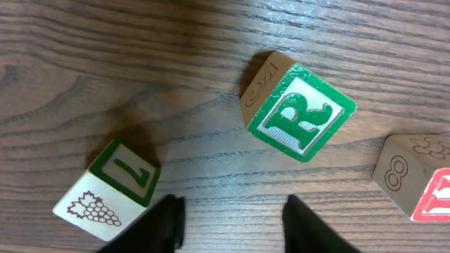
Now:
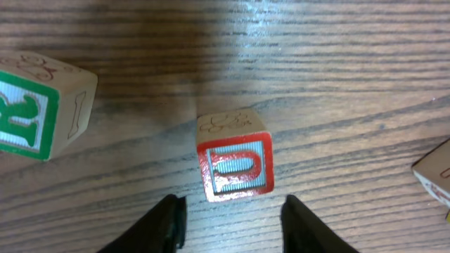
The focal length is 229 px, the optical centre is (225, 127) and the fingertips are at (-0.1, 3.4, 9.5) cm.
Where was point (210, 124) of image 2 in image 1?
[423, 148]
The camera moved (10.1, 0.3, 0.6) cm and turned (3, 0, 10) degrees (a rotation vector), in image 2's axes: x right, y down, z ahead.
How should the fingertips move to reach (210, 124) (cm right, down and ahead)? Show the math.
In image 1: (423, 148)
Lens distortion: small
Without the rotation = (423, 148) rotated by (-3, 0, -10) degrees = (425, 125)
Disparity in x = 425 − 210 = 215 px
Pixels from centre = 425 − 225 = 200 px
Depth = (focal length × move right − pixels from centre × move ahead) / disparity = (229 × 10.1 − 200 × 0.6) / 215 = (2312.9 − 120) / 215 = 2192.9 / 215 = 10.2 cm
Right of the camera = (x − centre x) × depth / focal length = (210 − 225) × 10.2 / 229 = -0.7 cm
Down from the camera = (y − centre y) × depth / focal length = (124 − 127) × 10.2 / 229 = -0.1 cm
Offset = (right, down, depth) − fingertips = (-0.7, -0.1, 10.2) − (-0.1, 3.4, 9.5) = (-0.6, -3.5, 0.7) cm
Between the fingers? no
